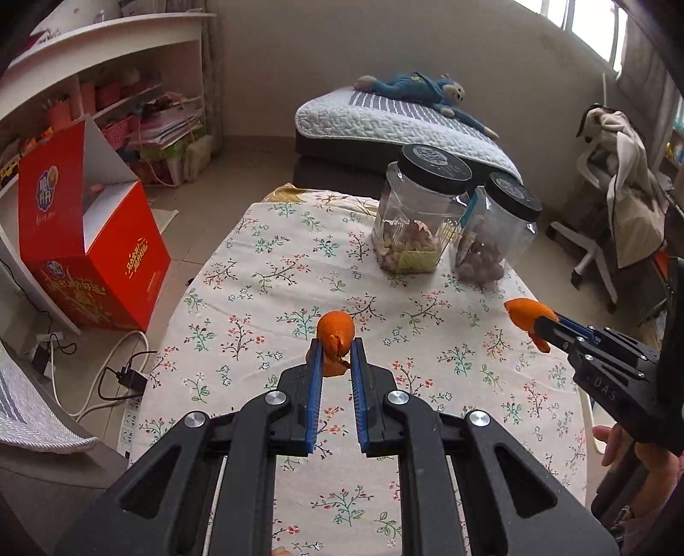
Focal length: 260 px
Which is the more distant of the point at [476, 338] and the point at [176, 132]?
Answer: The point at [176, 132] is further.
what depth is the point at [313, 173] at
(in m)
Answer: The camera is 0.62 m from the point at [313, 173].
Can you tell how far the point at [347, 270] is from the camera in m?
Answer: Roughly 0.37 m from the viewpoint.
